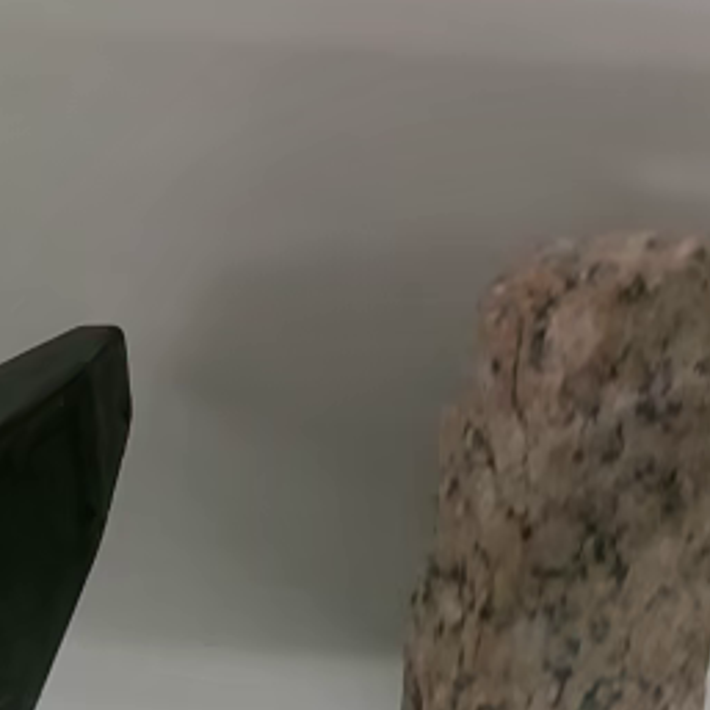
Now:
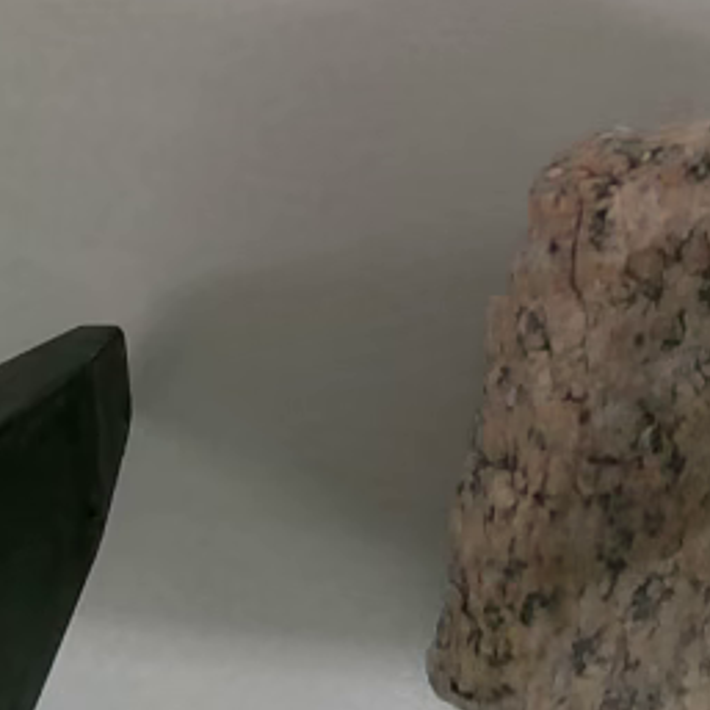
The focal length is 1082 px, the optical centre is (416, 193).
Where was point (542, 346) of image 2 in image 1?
[486, 463]
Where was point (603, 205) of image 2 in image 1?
[541, 326]
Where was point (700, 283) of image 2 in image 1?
[636, 397]
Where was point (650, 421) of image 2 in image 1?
[592, 532]
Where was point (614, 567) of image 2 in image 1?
[561, 675]
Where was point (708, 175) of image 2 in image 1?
[640, 296]
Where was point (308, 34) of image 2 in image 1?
[267, 141]
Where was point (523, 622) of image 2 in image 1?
out of view
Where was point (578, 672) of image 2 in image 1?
out of view
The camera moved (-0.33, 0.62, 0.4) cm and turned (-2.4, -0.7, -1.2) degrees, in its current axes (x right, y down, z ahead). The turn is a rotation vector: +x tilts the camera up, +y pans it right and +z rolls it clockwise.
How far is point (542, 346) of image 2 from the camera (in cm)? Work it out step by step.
Same point in image 1: (486, 463)
Lens distortion: small
Without the rotation = (486, 463) rotated by (2.4, 0.7, 1.2) degrees = (493, 417)
Parallax in y = 417 - 346 = 71 px
Pixels from centre = 417 - 193 = 224 px
Depth = (focal length × move down - pixels from centre × move ahead) / parallax = (1082 × 0.62 - 224 × 0.4) / 71 = (670.84 - 89.6) / 71 = 581.24 / 71 = 8.2 cm
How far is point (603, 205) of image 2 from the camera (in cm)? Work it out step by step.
Same point in image 1: (541, 326)
Lens distortion: small
Without the rotation = (541, 326) rotated by (2.4, 0.7, 1.2) degrees = (552, 283)
Parallax in y = 283 - 205 = 78 px
Pixels from centre = 283 - 193 = 90 px
Depth = (focal length × move down - pixels from centre × move ahead) / parallax = (1082 × 0.62 - 90 × 0.4) / 78 = (670.84 - 36) / 78 = 634.84 / 78 = 8.1 cm
